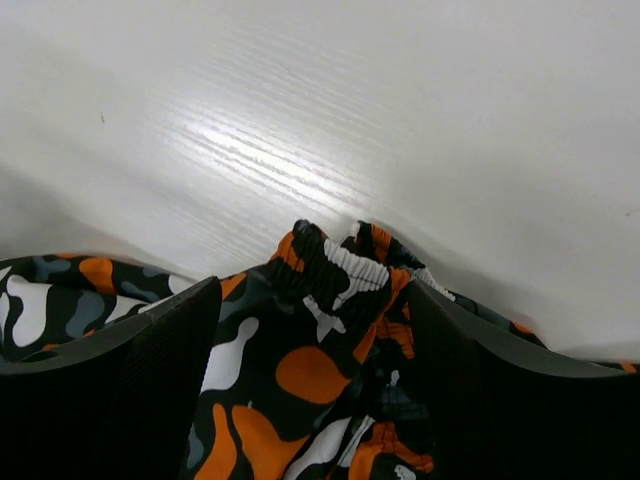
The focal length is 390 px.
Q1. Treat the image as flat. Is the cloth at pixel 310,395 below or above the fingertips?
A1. Below.

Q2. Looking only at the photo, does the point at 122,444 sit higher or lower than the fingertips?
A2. Lower.

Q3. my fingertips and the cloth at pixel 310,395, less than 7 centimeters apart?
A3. Yes.

